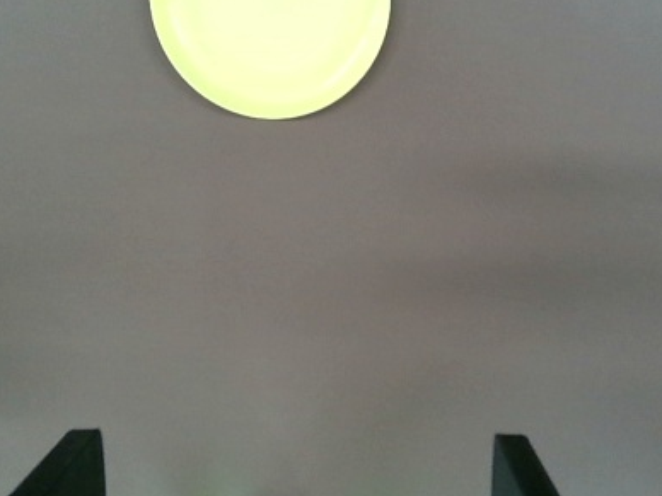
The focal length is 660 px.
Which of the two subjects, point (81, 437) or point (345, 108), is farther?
point (345, 108)

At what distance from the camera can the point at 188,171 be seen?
0.566 m

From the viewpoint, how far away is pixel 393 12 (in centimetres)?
52.1

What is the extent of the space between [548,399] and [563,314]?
9.5 centimetres

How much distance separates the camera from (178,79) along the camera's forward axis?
0.536 m

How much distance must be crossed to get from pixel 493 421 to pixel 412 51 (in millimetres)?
377

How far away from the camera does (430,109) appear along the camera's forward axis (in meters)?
0.551

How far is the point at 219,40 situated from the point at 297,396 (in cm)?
34.2

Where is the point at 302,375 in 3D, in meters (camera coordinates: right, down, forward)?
(-0.027, 0.122, 0.644)

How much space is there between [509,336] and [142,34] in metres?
0.426

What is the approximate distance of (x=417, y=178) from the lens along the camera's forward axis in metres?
0.573

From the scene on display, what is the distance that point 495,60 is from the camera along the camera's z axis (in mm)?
537

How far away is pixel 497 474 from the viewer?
0.144m

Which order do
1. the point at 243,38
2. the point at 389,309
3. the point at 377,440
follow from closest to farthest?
1. the point at 243,38
2. the point at 389,309
3. the point at 377,440

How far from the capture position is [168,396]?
0.649 m

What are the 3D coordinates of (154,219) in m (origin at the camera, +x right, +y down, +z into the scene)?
(-0.154, -0.026, 0.581)

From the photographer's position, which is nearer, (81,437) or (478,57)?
(81,437)

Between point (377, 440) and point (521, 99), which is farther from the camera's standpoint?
point (377, 440)

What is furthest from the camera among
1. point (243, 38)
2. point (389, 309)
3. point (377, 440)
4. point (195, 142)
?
point (377, 440)

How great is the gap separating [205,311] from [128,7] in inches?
10.67

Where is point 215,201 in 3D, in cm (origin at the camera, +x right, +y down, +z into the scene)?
(-10.0, -4.1, 57.6)

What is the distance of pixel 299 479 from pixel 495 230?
1.069 feet

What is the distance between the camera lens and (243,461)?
67.9cm
